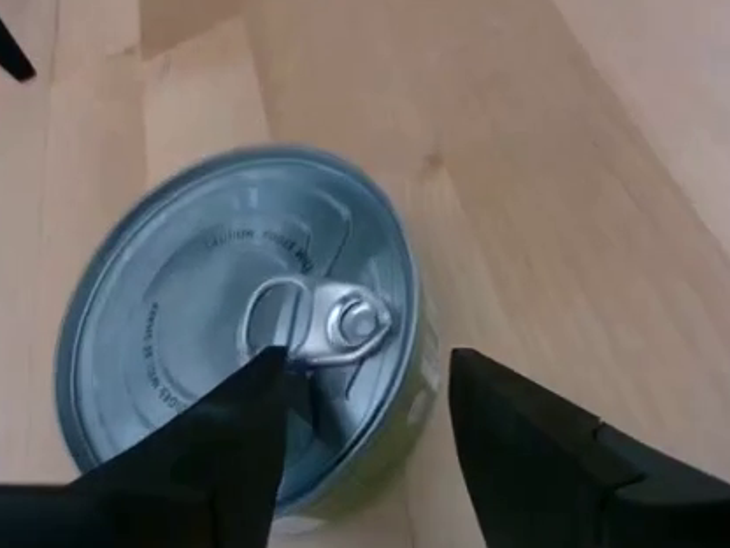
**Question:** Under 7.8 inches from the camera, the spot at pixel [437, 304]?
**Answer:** yep

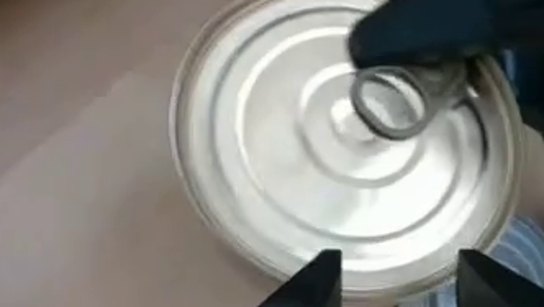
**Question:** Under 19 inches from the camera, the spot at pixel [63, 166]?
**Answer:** yep

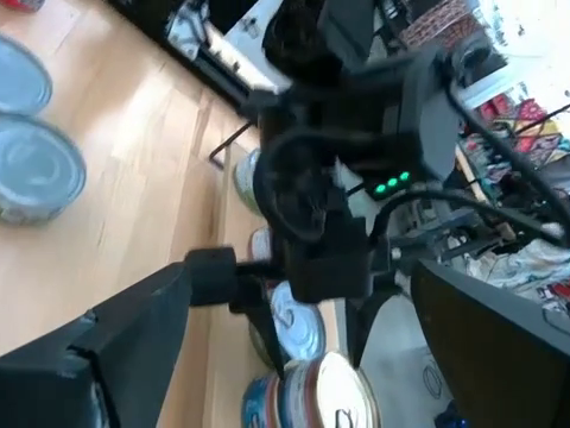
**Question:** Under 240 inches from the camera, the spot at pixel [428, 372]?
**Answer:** yep

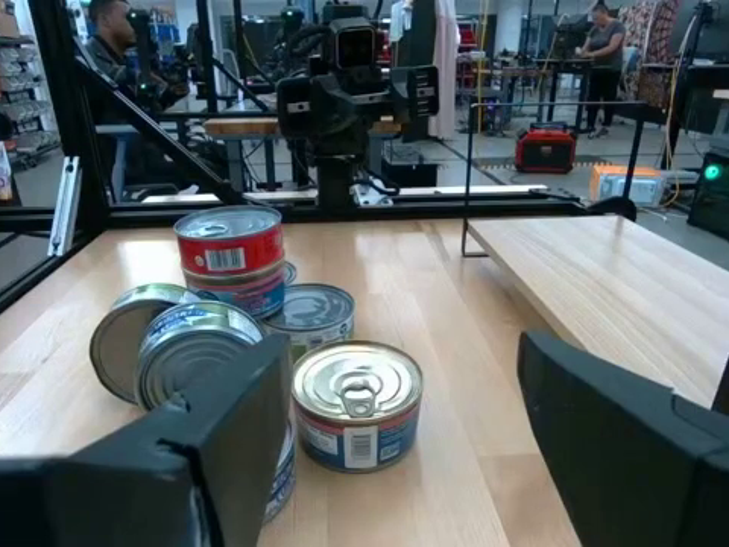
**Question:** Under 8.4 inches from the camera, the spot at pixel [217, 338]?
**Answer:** nope

